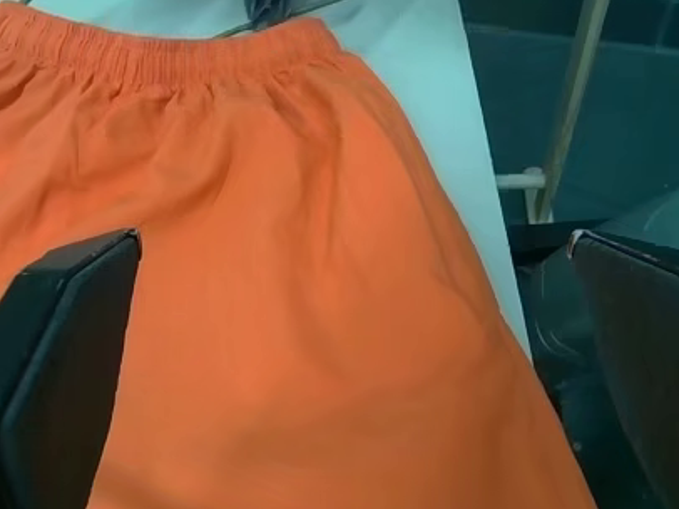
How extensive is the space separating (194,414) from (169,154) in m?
0.144

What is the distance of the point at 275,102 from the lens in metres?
0.351

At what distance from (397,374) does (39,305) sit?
7.78 inches

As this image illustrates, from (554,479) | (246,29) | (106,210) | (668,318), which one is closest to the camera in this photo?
(668,318)

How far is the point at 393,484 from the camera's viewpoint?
0.771ft

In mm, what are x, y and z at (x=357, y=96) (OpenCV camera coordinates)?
(8, -81, 336)

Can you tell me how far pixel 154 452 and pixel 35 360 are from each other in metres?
0.197

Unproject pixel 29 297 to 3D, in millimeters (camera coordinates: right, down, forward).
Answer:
(-36, 5, 74)

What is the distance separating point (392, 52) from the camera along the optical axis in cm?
39.2

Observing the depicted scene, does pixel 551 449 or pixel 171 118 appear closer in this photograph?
pixel 551 449

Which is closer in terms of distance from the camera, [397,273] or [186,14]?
[397,273]

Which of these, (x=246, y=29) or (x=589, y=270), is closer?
(x=589, y=270)

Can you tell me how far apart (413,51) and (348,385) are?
0.722 feet

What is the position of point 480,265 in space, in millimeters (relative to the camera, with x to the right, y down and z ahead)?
(60, 4, 288)

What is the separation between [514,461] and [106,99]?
282mm

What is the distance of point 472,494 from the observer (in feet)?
0.758

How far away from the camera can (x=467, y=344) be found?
259 millimetres

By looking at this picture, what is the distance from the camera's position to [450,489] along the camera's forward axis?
232 millimetres

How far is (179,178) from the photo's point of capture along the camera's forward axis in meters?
0.329

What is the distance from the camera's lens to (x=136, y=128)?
1.137ft

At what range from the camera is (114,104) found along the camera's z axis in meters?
0.361

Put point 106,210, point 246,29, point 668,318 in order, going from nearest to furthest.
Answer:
point 668,318, point 106,210, point 246,29
